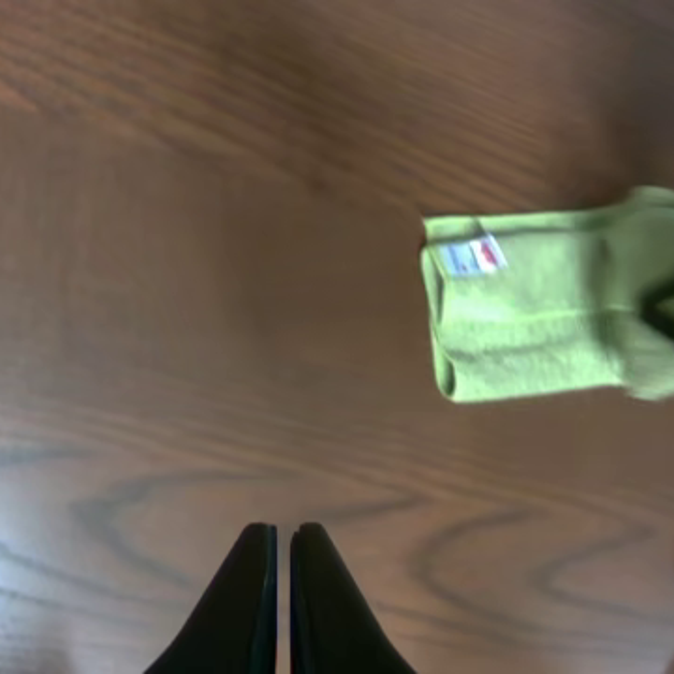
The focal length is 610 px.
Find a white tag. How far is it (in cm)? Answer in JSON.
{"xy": [472, 259], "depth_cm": 41.8}
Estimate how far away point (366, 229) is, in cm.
39.8
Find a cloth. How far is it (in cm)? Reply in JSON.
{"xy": [540, 330], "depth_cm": 43.1}
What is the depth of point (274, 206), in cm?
38.1
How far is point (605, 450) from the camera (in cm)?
44.4
